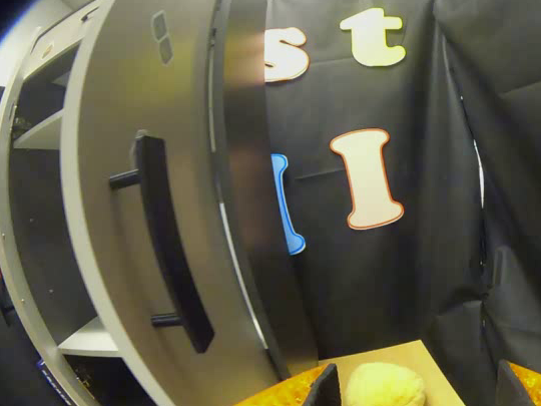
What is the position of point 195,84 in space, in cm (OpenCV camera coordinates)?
(-10.4, -15.6, 36.2)

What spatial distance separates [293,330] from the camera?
1.762 feet

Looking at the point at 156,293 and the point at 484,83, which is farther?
the point at 484,83

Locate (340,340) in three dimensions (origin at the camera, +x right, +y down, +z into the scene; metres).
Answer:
(0.186, 0.478, 0.896)

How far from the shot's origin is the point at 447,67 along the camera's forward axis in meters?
0.81

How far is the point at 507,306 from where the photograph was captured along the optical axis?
681mm

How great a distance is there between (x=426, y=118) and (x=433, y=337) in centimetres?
81.4

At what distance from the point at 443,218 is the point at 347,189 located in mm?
303

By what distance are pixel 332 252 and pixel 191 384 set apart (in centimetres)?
71.7

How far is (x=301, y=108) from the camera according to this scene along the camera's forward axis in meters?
0.89

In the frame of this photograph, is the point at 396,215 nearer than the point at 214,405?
No

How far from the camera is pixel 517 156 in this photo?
55.5 centimetres

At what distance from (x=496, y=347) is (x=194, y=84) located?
106.3 cm

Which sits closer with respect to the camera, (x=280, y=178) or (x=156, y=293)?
(x=156, y=293)

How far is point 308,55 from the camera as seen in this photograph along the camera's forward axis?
891mm

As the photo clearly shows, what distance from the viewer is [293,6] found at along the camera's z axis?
0.91 m

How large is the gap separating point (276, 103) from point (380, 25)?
0.46 metres

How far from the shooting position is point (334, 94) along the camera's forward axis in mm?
881

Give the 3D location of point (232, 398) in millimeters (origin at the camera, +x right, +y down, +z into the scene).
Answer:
(-59, 202, 261)

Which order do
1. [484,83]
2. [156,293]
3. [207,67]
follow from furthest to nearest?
[484,83] → [207,67] → [156,293]

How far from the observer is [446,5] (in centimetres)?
74.2

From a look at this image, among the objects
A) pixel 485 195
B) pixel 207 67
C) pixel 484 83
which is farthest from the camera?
pixel 485 195

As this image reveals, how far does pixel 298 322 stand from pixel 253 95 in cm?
49.7
